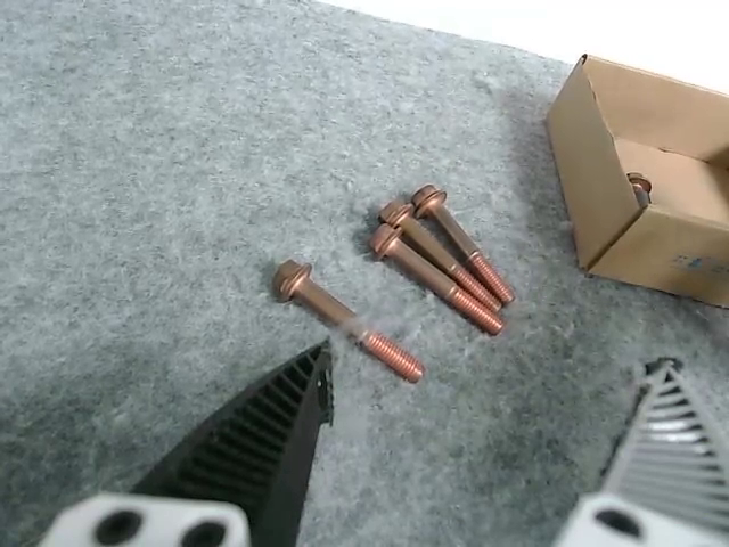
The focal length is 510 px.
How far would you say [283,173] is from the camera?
27.9 cm

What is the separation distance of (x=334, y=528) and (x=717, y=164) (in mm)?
396

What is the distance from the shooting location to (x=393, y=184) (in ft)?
0.967

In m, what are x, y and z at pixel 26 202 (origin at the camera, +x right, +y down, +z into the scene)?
(-0.150, -0.031, 0.228)

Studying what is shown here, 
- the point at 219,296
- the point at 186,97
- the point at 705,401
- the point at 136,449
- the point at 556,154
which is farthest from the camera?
the point at 556,154

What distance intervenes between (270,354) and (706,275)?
23.2 centimetres

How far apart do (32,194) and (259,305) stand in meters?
0.115

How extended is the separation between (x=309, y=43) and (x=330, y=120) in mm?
89

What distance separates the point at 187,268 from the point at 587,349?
0.630 ft

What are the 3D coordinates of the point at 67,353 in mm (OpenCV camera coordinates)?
(-109, 30, 189)

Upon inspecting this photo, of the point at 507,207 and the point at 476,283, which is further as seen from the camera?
the point at 507,207

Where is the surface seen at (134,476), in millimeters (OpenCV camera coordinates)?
(-76, 67, 169)

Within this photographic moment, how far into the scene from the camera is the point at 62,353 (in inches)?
7.44

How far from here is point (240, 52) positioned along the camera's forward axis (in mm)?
344

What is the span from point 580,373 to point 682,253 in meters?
0.086

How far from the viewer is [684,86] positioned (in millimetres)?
352

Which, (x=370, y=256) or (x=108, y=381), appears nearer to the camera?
(x=108, y=381)

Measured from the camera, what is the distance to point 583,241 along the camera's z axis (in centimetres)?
29.1

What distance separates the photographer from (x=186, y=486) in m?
0.083

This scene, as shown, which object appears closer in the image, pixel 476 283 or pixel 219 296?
pixel 219 296

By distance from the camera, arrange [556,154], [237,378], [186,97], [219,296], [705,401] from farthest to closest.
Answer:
[556,154], [186,97], [705,401], [219,296], [237,378]

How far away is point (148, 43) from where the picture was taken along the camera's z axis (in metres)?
0.326

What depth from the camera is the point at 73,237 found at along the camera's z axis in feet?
0.728
